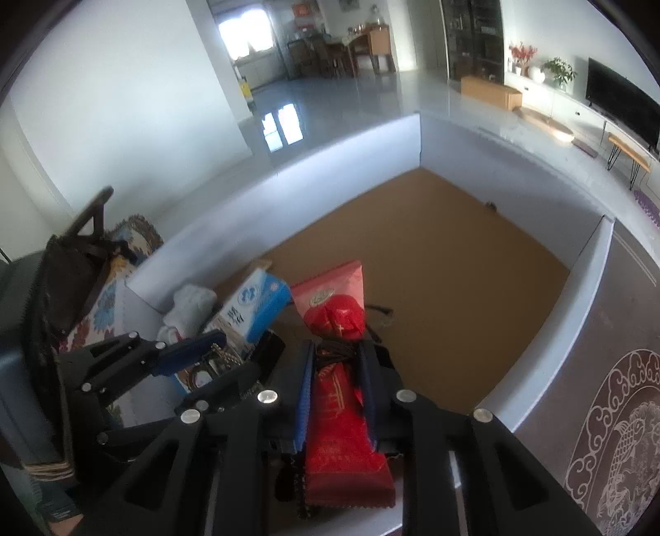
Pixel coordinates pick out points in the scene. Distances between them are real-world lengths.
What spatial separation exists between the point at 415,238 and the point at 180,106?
63.65 inches

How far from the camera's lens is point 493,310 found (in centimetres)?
20.8

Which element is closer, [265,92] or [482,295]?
[482,295]

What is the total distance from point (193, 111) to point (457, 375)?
174.6cm

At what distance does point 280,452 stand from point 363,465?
0.03 m

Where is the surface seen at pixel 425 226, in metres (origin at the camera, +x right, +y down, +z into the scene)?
(0.106, -0.066, 0.278)

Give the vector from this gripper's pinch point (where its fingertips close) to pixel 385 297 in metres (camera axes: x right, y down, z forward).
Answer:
(0.048, -0.023, 0.112)

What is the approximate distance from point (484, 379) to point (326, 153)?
269 millimetres

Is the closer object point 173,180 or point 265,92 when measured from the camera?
point 173,180

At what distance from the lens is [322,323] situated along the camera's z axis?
121 millimetres

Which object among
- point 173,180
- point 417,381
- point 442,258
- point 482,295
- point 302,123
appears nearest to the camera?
point 417,381

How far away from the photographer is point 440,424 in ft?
0.20

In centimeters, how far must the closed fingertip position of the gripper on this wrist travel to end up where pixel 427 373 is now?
10.9

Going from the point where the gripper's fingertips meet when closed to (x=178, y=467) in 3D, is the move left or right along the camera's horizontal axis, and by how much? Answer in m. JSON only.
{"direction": "left", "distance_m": 0.040}

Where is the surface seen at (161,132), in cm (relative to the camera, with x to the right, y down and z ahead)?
(-105.6, -91.5, 108.2)

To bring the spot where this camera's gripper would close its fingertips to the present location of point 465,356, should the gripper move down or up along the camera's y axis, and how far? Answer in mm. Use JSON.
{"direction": "down", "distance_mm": 27}

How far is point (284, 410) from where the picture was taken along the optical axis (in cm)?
7.0

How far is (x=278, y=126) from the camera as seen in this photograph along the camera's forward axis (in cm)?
202.9

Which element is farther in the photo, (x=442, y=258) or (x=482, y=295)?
(x=442, y=258)

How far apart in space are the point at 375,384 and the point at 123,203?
1.92 metres

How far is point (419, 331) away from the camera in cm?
21.6

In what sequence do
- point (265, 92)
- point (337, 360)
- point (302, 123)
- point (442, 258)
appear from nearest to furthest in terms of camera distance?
point (337, 360), point (442, 258), point (302, 123), point (265, 92)

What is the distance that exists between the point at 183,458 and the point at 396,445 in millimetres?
60

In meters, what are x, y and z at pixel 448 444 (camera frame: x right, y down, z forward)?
(0.034, 0.048, 0.059)

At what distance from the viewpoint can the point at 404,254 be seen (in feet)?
0.86

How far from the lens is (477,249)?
0.25m

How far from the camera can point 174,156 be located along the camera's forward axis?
4.119ft
